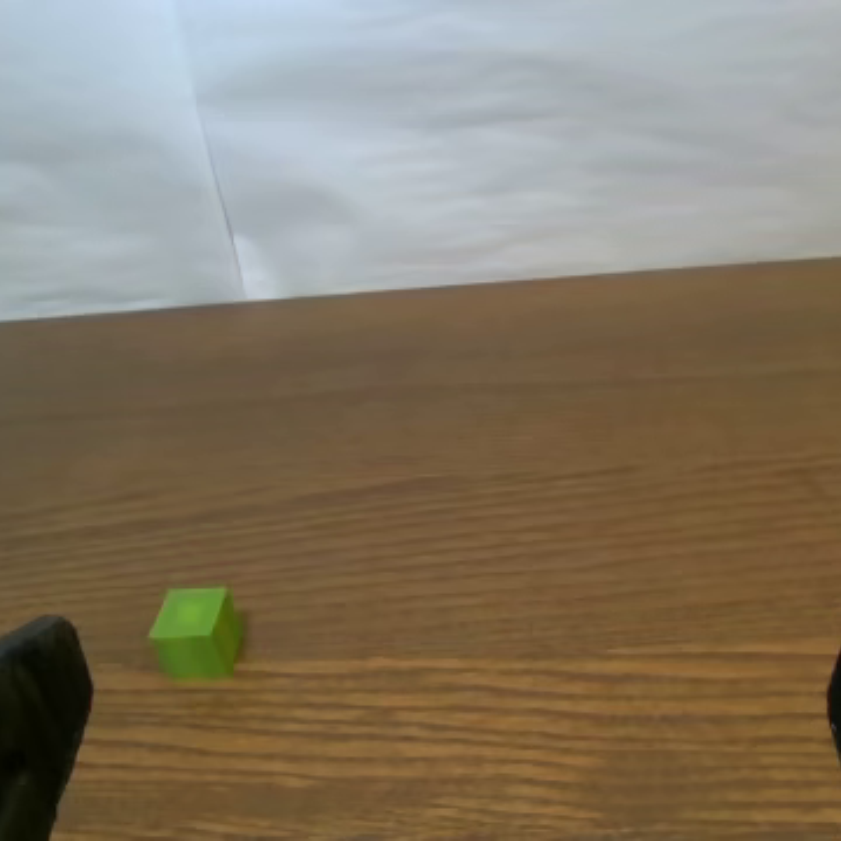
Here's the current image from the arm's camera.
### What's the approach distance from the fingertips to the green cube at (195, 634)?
5.2 inches

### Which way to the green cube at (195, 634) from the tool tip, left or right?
Left

